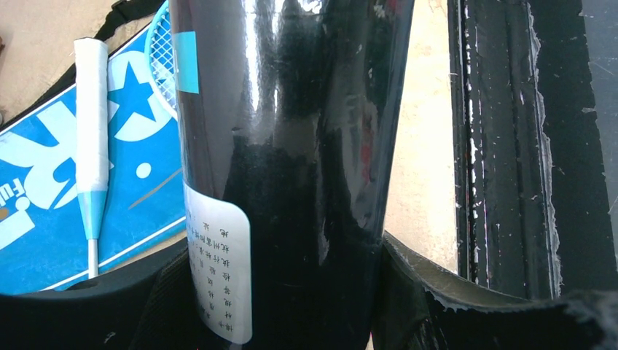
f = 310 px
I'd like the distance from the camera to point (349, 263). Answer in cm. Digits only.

8.3

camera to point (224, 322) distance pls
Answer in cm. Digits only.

8.6

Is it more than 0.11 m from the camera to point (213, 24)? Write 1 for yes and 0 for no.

0

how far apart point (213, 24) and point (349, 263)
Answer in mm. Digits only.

65

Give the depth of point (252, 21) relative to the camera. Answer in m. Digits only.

0.060

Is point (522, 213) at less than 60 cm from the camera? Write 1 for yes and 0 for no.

1

